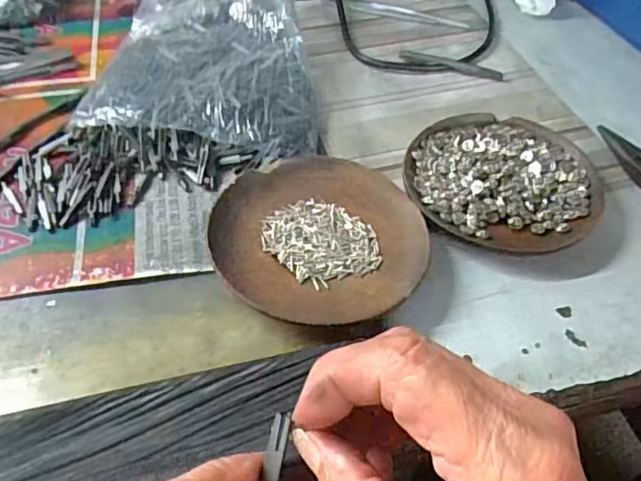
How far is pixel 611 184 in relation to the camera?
0.355 metres

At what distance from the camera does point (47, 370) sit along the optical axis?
0.859 ft

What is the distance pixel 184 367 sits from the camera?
0.870 ft

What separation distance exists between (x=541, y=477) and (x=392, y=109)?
31.3 centimetres

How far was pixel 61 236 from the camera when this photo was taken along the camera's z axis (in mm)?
316

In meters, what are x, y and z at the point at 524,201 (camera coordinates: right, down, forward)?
(0.117, -0.022, 0.324)

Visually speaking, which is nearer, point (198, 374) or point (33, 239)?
point (198, 374)

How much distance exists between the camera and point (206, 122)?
0.355 metres

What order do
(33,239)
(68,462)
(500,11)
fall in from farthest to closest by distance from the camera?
(500,11) > (33,239) > (68,462)

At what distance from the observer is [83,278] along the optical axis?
0.967ft

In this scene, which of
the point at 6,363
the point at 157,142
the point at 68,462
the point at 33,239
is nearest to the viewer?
the point at 68,462

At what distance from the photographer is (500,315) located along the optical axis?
0.959ft

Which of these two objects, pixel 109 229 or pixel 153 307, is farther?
pixel 109 229

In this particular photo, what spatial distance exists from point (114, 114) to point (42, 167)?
0.055 metres

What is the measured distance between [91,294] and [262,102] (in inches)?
6.27

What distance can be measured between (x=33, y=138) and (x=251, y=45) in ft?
0.527

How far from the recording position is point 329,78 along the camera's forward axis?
0.424 metres

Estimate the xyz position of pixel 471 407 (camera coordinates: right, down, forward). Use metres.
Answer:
(0.037, 0.040, 0.137)

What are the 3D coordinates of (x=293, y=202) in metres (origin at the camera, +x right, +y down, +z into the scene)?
(-0.015, -0.022, 0.325)

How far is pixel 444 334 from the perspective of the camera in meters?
0.284

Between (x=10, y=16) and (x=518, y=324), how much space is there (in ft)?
1.449

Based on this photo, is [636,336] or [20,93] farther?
[20,93]

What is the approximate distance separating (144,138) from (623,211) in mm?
295
